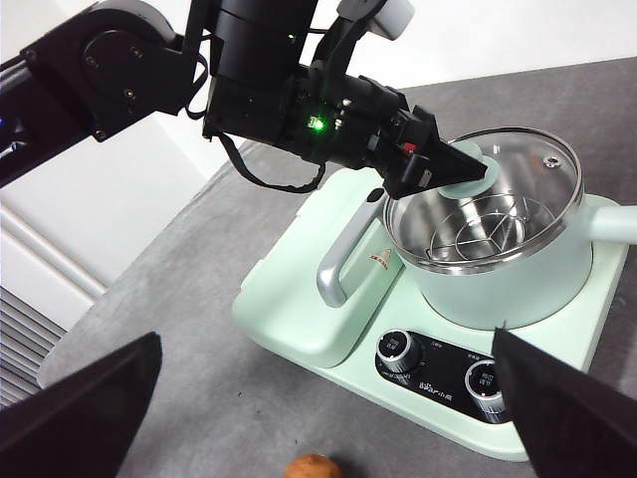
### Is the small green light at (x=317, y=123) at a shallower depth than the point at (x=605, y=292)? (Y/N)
Y

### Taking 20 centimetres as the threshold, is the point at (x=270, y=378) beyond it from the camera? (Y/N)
Y

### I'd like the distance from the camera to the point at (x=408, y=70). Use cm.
About 83.9 centimetres

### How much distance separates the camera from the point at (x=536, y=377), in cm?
About 9.9 centimetres

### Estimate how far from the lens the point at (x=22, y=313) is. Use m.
About 1.416 metres

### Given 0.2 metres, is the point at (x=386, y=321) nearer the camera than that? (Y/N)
N

